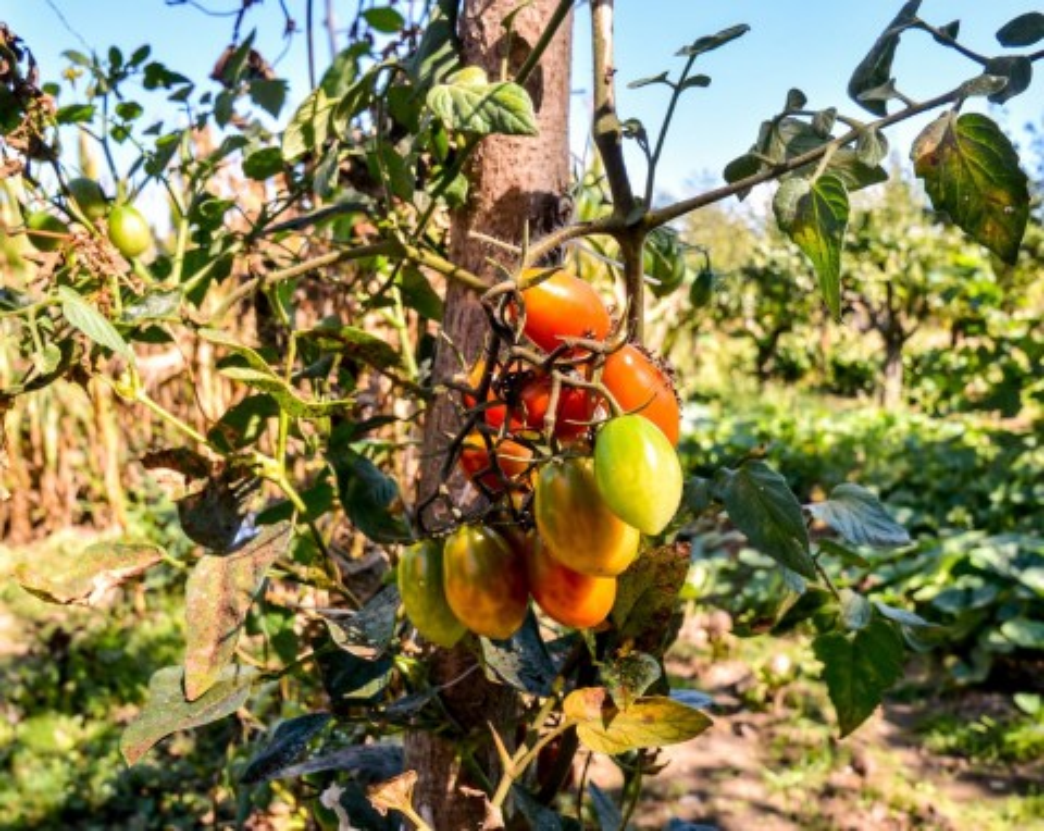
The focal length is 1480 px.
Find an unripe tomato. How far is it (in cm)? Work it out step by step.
Pixel: (581, 521)
Edges: (544, 466), (616, 573)
Span in pixels = √((616 − 544)² + (573 − 466)²) = 129 px
True span ≈ 5.2 cm
Depth = focal length × true span / span in pixels = 1480 × 5.2 / 129 = 59.7 cm
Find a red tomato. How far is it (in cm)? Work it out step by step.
Pixel: (642, 390)
Edges: (614, 353), (679, 433)
Span in pixels = √((679 − 614)² + (433 − 353)²) = 103 px
True span ≈ 4.4 cm
Depth = focal length × true span / span in pixels = 1480 × 4.4 / 103 = 63.2 cm
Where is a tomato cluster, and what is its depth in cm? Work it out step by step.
Pixel: (553, 470)
Edges: (496, 636), (601, 301)
Span in pixels = √((601 − 496)² + (636 − 301)²) = 351 px
True span ≈ 14.8 cm
Depth = focal length × true span / span in pixels = 1480 × 14.8 / 351 = 62.4 cm
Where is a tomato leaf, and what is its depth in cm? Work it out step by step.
Pixel: (225, 605)
Edges: (185, 697), (270, 527)
Span in pixels = √((270 − 185)² + (697 − 527)²) = 190 px
True span ≈ 8.8 cm
Depth = focal length × true span / span in pixels = 1480 × 8.8 / 190 = 68.5 cm
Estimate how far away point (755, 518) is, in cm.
69.7
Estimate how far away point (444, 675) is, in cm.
85.4
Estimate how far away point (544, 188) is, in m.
0.832
